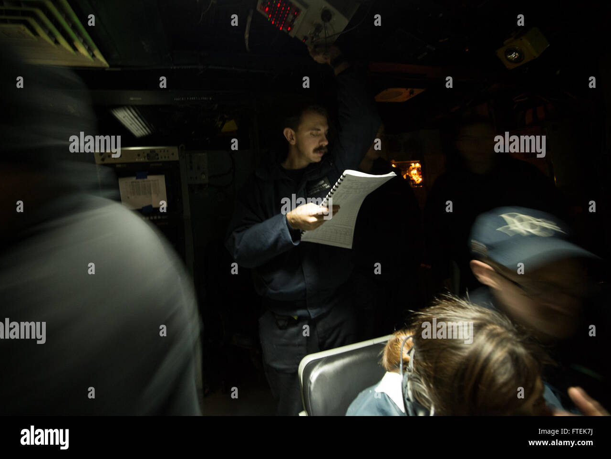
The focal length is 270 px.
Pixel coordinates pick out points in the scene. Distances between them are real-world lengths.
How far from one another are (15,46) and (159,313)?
1.37 m

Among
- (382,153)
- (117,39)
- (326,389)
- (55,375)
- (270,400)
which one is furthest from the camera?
(382,153)

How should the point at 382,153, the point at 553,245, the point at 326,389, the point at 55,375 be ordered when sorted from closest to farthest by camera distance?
1. the point at 55,375
2. the point at 553,245
3. the point at 326,389
4. the point at 382,153

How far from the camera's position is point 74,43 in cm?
130

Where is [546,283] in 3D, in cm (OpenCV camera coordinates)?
(82, 18, 92)

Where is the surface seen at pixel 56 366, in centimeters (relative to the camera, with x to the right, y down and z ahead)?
(-57, 31, 62)

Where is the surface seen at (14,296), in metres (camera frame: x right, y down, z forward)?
(-0.65, 0.15, 0.60)

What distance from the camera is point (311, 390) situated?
1074 millimetres

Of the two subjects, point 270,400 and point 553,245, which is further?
point 270,400

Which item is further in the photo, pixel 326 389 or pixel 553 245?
pixel 326 389

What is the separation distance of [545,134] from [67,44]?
10.9 ft

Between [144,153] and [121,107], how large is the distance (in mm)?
332

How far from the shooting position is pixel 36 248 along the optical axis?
629 mm

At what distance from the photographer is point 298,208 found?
1239 mm

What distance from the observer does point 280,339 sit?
4.88ft

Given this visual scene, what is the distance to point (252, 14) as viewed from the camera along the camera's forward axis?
4.98 ft

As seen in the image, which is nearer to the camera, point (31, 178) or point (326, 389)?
point (31, 178)

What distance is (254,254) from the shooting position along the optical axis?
1.33 metres

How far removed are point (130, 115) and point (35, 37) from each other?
1.02 m

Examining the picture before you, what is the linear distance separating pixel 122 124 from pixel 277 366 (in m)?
2.35

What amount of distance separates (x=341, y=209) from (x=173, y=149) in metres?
1.63

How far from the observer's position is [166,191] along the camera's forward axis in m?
2.16

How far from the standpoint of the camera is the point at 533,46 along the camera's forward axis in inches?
67.8
